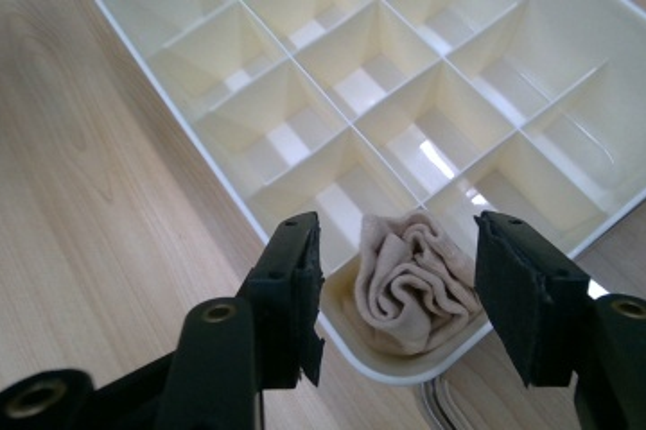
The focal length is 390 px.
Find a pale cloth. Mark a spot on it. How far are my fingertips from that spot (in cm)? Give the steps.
Where the fingertips would meet: at (396, 237), depth ≈ 11.2 cm
Pale cloth: at (417, 301), depth ≈ 16.4 cm
Forward = object depth − fingertip depth = 16.4 − 11.2 = 5.2 cm
Right of the fingertips ≈ 1.3 cm
Down from the fingertips ≈ 3.0 cm
Straight-line distance = √(forward² + right² + down²) = √(5.2² + 1.3² + 3.0²) = 6.1 cm
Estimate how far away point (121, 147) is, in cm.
27.3
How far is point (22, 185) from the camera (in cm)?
27.1
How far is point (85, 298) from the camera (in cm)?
24.4
